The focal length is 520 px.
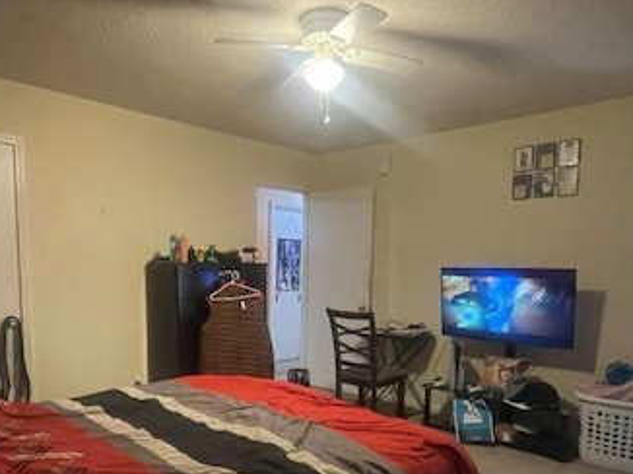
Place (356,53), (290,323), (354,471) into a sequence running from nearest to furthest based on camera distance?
(354,471), (356,53), (290,323)

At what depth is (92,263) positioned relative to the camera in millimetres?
3604

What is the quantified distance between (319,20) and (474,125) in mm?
2199

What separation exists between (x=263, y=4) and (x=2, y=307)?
2353mm

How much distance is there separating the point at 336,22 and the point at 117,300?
2439 millimetres

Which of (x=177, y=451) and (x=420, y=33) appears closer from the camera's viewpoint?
(x=177, y=451)

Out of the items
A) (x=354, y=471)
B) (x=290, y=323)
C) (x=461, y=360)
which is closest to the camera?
(x=354, y=471)

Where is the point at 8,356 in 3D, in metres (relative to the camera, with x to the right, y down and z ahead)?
(-1.97, 0.77, 3.12)

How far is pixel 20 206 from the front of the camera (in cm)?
323

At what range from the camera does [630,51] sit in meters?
2.91

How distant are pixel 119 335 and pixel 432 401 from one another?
2.64m

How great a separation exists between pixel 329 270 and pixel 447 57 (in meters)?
2.58

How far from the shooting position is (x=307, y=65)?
2.66m

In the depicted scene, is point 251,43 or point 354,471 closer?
point 354,471

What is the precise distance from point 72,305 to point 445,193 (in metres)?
3.01

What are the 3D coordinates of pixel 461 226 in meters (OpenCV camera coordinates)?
(1.15, -0.05, 4.33)

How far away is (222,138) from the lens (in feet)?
14.9

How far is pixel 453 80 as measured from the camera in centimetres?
332

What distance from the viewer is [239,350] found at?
3754 millimetres

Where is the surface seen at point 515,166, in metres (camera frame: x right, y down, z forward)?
(1.45, -0.48, 4.08)

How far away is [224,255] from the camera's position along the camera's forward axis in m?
4.25

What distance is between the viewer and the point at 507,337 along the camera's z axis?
149 inches
